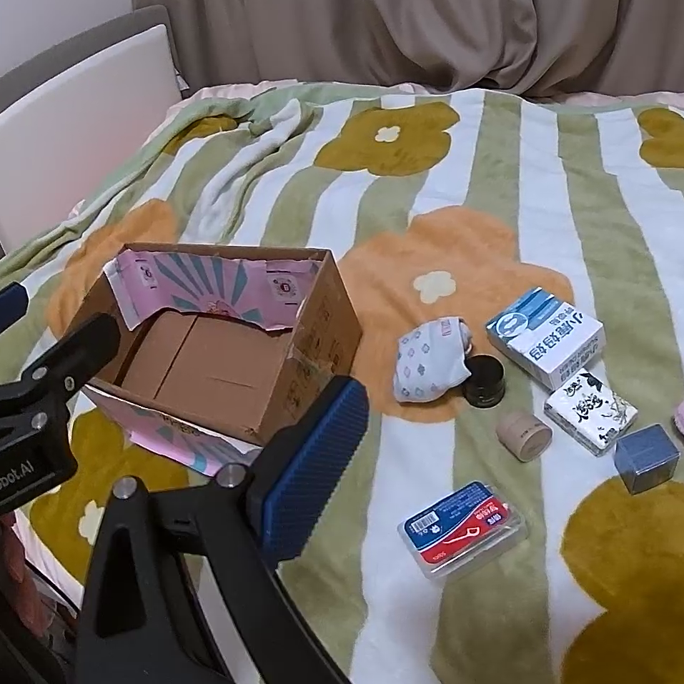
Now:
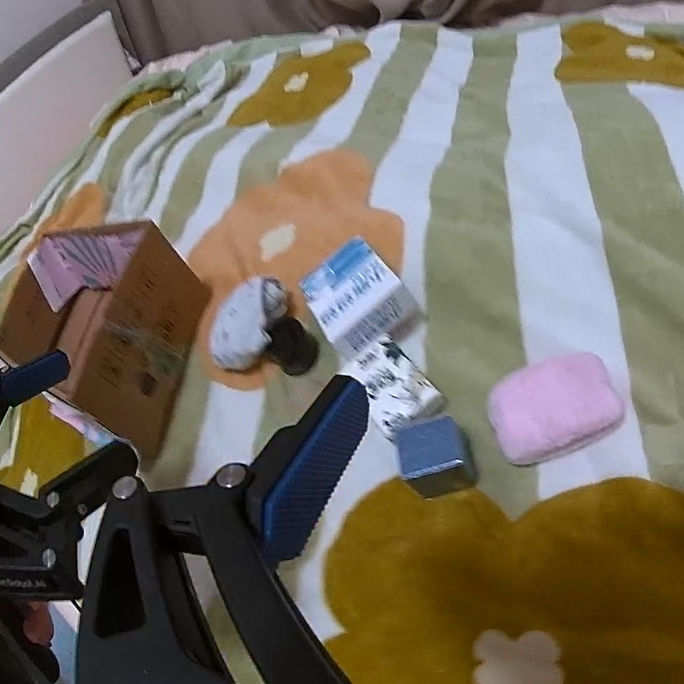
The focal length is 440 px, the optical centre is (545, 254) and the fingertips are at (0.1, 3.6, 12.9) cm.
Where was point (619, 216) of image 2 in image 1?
out of view
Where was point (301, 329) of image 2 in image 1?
[500, 364]
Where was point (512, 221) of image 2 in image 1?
[661, 281]
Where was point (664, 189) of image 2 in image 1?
out of view
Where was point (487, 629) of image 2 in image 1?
out of view
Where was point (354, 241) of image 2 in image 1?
[538, 290]
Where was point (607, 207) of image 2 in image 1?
out of view
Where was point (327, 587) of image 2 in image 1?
[578, 577]
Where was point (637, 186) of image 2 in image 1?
out of view
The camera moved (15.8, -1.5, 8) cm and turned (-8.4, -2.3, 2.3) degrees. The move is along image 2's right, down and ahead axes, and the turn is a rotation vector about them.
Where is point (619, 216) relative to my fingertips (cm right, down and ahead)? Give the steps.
Match in image 1: out of view, so can't triangulate
Depth ≈ 32.9 cm
Right of the camera = (x − centre x) × depth ÷ focal length = (619 − 545) × 32.9 ÷ 440 = 5.5 cm
Down from the camera = (y − centre y) × depth ÷ focal length = (216 − 254) × 32.9 ÷ 440 = -2.8 cm
From the fingertips = (right, down, depth) − fingertips = (5.5, -2.8, 32.9) − (0.1, 3.6, 12.9) = (5.4, -6.4, 20.0) cm
Between the fingers? no
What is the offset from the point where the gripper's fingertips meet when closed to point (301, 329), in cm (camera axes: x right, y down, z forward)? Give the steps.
Match in image 1: (500, 364)
Lens distortion: too large to triangulate
Depth ≈ 28.5 cm
Right of the camera ≈ -17.9 cm
Down from the camera ≈ 5.5 cm
From the fingertips = (right, down, depth) − fingertips = (-17.9, 5.5, 28.5) − (0.1, 3.6, 12.9) = (-18.0, 1.9, 15.6) cm
Between the fingers? no
